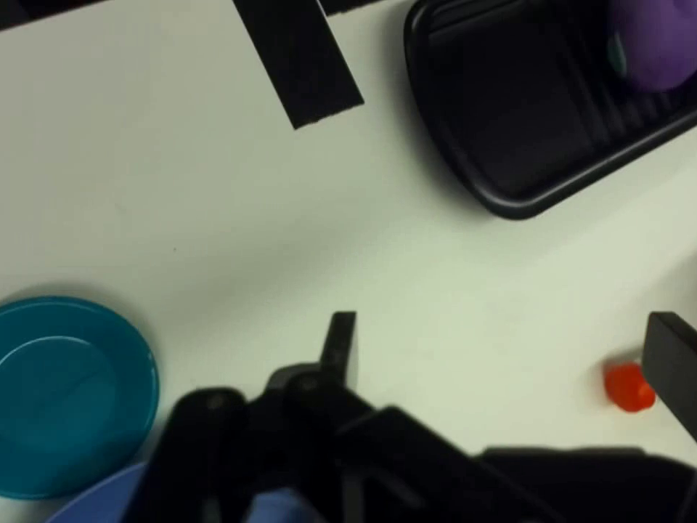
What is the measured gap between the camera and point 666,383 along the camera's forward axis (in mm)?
138

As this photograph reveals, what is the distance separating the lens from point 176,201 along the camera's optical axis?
0.306 m

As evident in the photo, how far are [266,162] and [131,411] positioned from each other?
0.154 metres

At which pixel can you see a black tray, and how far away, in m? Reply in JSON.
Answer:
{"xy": [510, 109], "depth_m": 0.360}

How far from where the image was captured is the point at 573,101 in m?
0.374

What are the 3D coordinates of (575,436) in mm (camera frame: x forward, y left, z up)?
(356, -157, -121)

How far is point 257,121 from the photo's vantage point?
31.9 cm

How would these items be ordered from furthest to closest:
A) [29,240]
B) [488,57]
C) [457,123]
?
1. [488,57]
2. [457,123]
3. [29,240]

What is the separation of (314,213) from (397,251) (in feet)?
0.189

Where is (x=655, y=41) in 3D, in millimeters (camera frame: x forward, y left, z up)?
(345, -208, 149)

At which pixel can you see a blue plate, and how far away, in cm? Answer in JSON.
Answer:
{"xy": [99, 501], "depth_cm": 26.6}

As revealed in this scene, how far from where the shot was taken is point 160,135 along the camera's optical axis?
306 millimetres

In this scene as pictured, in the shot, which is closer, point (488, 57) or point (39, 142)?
point (39, 142)

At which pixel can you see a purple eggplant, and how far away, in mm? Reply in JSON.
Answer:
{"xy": [663, 43], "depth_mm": 344}

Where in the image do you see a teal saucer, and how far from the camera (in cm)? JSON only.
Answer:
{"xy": [45, 399], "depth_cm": 28.0}

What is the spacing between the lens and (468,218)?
0.349 meters

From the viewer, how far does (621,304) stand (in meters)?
0.374

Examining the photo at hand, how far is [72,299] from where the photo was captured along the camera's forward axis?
27.9 cm

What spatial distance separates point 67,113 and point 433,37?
220mm

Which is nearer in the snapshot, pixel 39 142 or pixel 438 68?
pixel 39 142

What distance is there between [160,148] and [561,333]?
28.1 centimetres

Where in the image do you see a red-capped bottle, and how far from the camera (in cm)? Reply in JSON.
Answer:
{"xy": [626, 386], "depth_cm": 34.6}
